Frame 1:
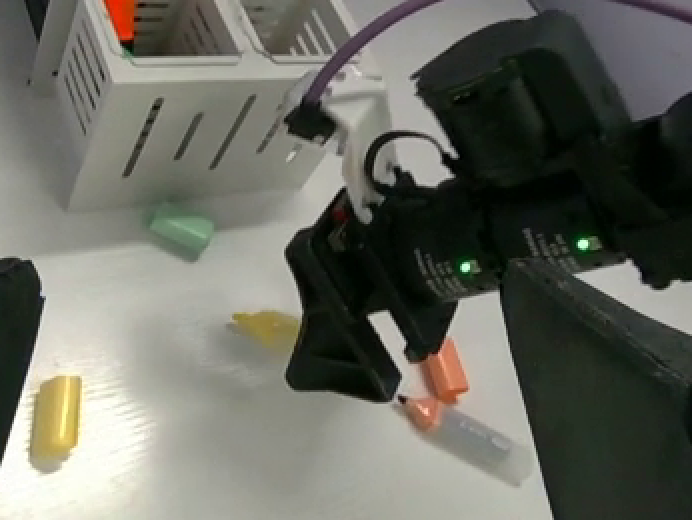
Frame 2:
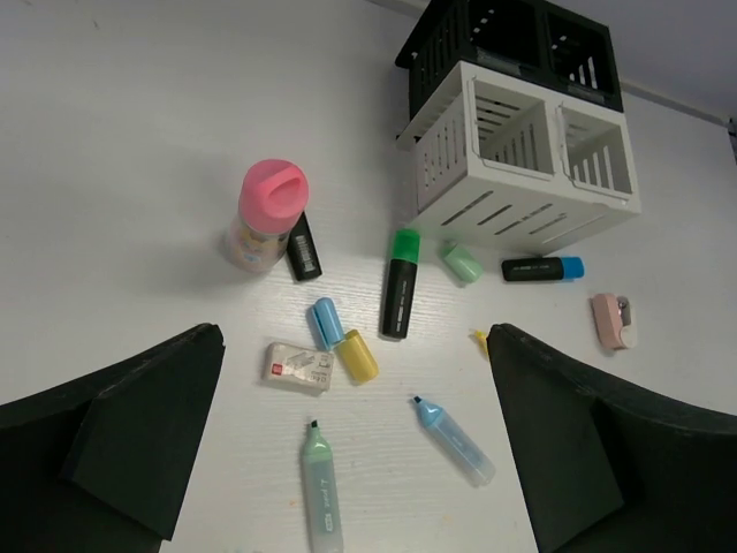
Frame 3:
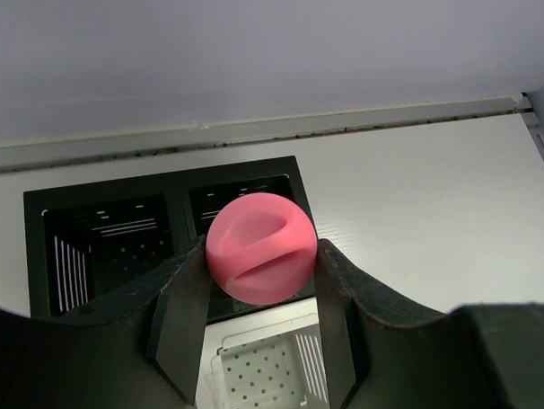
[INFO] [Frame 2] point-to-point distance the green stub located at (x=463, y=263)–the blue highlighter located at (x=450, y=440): 171 mm
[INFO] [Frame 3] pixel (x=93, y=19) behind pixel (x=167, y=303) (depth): 173 mm
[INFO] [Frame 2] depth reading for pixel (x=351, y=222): 439 mm
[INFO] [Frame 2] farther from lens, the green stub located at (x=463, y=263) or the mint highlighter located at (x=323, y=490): the green stub
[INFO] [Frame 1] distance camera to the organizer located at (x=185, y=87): 430 mm
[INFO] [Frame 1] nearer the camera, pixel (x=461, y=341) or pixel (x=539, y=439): pixel (x=539, y=439)
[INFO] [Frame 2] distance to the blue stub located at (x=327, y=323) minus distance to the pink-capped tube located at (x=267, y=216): 103 mm
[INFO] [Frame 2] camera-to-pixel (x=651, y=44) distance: 644 mm
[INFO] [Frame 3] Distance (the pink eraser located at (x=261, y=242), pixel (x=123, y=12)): 232 mm
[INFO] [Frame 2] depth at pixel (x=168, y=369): 113 mm
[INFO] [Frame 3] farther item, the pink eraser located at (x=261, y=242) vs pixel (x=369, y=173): pixel (x=369, y=173)
